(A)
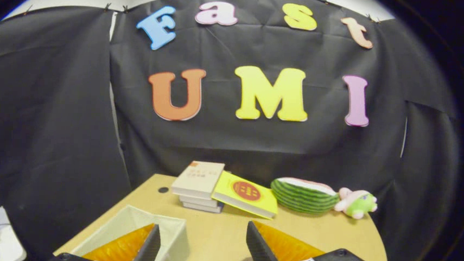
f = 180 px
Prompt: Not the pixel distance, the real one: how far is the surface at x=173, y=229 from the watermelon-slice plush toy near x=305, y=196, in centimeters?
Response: ~49.5cm.

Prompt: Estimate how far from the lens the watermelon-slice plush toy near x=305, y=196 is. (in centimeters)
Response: ~60.4cm.

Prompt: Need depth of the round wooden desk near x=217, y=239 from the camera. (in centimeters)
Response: ~48.6cm.

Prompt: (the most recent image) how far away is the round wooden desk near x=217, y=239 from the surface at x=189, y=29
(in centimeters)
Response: ~113.5cm.

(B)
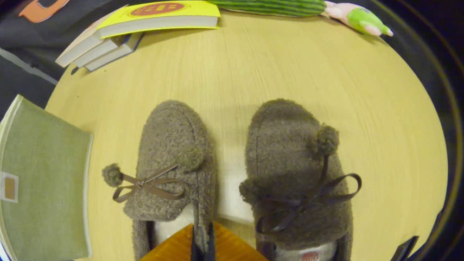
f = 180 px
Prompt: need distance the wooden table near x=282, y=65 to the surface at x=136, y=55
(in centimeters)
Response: ~33.3cm.

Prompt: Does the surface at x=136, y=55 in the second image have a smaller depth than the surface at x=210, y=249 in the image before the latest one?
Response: Yep.

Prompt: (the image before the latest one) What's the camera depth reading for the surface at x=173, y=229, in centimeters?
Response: ~36.8cm.

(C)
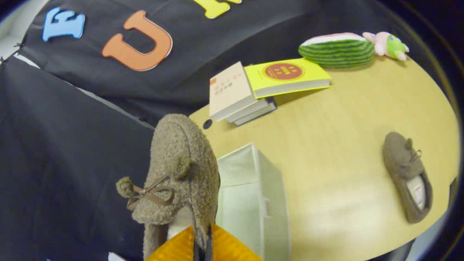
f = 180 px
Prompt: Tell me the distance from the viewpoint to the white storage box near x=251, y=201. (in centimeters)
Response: ~45.0cm.

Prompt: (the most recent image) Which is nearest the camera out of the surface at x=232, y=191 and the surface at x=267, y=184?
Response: The surface at x=267, y=184.

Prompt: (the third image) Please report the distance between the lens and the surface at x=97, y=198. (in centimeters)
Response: ~65.8cm.

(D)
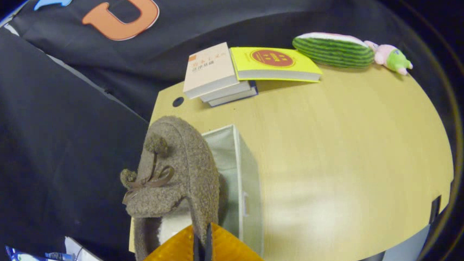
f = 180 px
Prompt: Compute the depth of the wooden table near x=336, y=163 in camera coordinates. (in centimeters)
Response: ~35.7cm.

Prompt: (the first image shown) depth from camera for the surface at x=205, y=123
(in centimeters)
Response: ~93.0cm.

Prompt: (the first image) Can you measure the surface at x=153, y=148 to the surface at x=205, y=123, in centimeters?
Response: ~38.2cm.

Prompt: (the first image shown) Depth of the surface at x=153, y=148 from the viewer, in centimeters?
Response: ~100.0cm.

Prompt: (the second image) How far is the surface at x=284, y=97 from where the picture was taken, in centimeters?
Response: ~22.1cm.

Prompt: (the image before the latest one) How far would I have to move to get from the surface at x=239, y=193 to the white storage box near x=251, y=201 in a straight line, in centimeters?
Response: ~5.1cm.

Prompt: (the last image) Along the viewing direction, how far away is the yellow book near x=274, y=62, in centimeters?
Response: ~50.5cm.

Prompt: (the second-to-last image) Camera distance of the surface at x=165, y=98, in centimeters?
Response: ~93.6cm.

